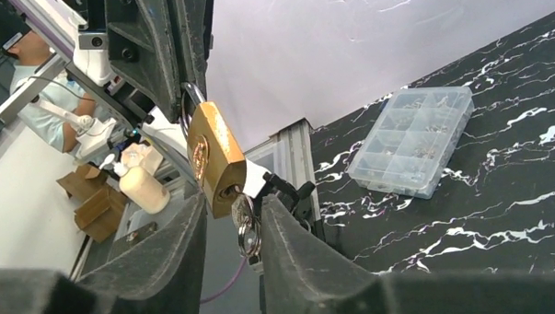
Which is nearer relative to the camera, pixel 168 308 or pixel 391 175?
pixel 168 308

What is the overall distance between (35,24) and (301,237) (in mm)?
797

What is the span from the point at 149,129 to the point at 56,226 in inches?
91.74

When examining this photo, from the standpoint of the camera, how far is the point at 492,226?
0.537 meters

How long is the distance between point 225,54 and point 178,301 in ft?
2.536

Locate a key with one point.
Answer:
(247,232)

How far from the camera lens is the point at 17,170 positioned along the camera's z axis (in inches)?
93.04

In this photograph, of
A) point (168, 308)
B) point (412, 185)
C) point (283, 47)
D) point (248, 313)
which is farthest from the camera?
point (283, 47)

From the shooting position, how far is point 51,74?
0.932 meters

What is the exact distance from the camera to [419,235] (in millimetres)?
583

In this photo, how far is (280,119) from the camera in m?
0.920

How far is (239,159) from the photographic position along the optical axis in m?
0.139

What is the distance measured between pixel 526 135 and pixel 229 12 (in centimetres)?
53.0

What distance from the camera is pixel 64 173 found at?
268.7 cm

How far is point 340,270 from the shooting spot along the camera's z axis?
0.261 ft

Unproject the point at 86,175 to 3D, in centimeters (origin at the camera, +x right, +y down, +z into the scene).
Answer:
(-129.2, 12.6, 258.9)

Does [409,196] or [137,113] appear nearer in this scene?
[137,113]

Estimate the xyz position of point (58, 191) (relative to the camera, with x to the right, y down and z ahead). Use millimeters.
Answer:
(-1496, 234, 2586)
